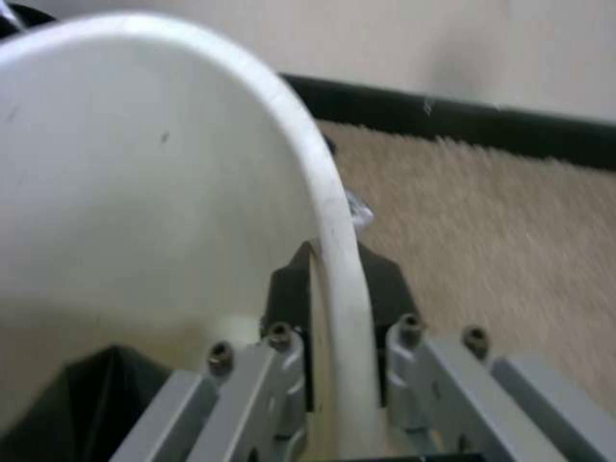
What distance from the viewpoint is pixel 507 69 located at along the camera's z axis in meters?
0.33

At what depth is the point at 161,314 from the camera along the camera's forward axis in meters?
0.22

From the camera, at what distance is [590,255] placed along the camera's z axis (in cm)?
33.6

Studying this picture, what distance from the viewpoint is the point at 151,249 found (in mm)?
206

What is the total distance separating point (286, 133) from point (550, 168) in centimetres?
39.9

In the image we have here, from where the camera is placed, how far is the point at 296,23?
1.276 ft

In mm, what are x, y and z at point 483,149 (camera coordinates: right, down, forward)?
(229, -81, 403)

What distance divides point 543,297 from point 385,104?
250 millimetres

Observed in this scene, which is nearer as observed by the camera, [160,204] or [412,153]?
[160,204]

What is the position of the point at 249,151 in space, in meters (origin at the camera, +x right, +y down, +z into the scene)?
(-0.029, -0.031, 0.157)

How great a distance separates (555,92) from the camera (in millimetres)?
332

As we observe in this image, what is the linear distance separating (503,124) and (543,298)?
16.0cm

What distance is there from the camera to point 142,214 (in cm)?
19.4

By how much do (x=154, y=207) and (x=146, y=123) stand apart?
0.140 ft

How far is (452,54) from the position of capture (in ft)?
1.13

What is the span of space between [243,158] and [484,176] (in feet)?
1.12

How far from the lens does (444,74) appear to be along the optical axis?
1.197 feet

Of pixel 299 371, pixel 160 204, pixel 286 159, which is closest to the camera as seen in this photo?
pixel 299 371

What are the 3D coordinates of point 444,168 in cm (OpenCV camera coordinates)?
(17.8, -6.3, 40.3)

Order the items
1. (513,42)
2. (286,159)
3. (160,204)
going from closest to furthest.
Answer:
(286,159)
(160,204)
(513,42)

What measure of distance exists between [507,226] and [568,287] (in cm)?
7.3

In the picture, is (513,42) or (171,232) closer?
(171,232)

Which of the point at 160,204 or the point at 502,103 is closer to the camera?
the point at 160,204
